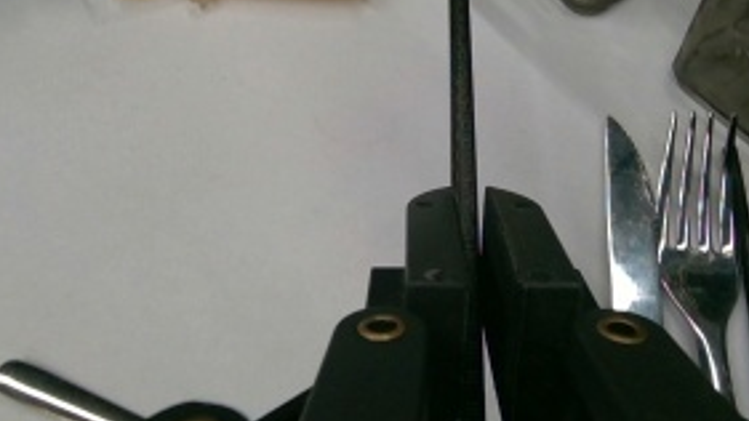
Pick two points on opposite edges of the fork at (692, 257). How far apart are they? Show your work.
True span ≈ 2.2 cm
Opposite edges: (659, 257), (734, 257)
Span in the image = 734 - 659 = 75 px
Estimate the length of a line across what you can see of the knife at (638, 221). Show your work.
True span ≈ 1.5 cm
Opposite edges: (609, 221), (659, 221)
Span in the image = 659 - 609 = 50 px
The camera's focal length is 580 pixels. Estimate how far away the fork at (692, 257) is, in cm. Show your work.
Depth = focal length · true span / span in the image = 580 · 2.2 / 75 = 17.0 cm
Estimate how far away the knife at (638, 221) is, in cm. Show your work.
Depth = focal length · true span / span in the image = 580 · 1.5 / 50 = 17.4 cm
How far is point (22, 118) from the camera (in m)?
0.232
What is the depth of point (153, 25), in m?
0.254
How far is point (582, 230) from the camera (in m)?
0.182
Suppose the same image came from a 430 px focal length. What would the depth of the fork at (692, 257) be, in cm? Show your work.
Depth = focal length · true span / span in the image = 430 · 2.2 / 75 = 12.6 cm
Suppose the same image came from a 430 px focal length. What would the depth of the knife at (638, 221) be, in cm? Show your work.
Depth = focal length · true span / span in the image = 430 · 1.5 / 50 = 12.9 cm
